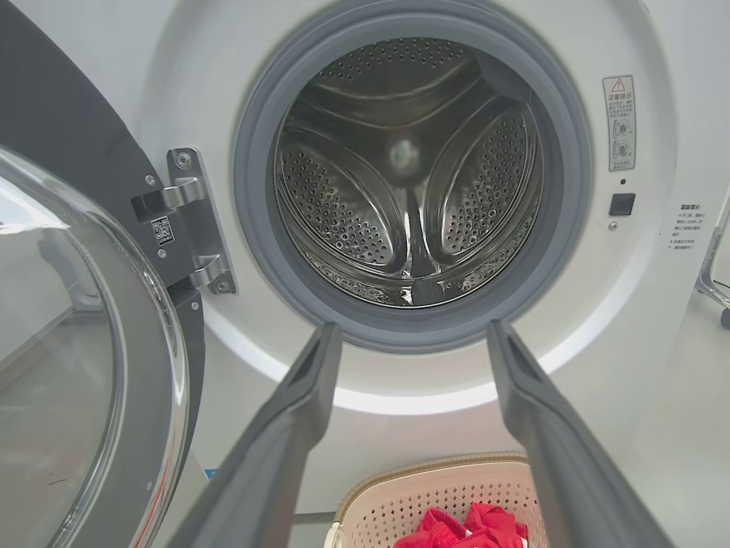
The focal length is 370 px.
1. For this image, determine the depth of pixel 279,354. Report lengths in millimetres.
396 millimetres
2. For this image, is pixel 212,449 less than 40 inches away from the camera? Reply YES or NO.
YES
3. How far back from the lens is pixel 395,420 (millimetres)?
388 millimetres
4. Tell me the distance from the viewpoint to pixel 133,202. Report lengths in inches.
10.9 inches
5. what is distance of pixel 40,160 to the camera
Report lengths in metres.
0.197 metres
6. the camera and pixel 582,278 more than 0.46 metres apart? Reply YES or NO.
NO
